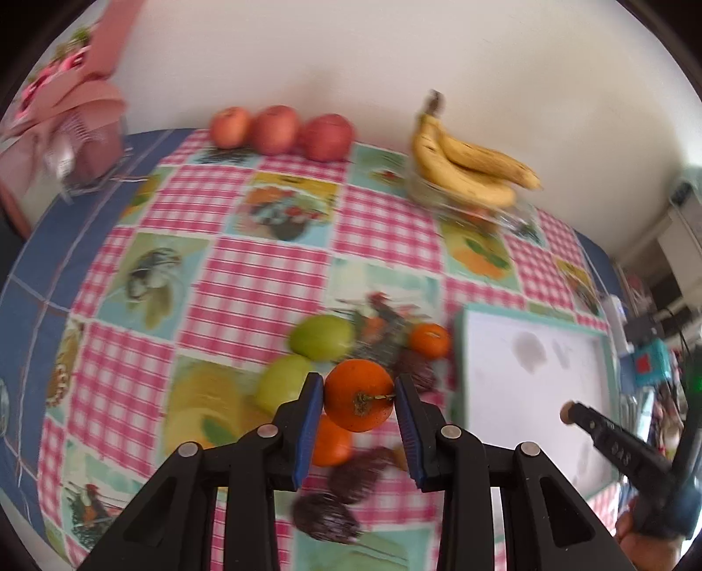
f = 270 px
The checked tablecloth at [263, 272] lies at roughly 24 cm from the camera.
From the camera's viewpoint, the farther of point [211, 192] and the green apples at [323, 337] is point [211, 192].
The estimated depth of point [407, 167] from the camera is 30 cm.
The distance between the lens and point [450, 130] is 34 cm.
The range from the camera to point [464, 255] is 30 cm.
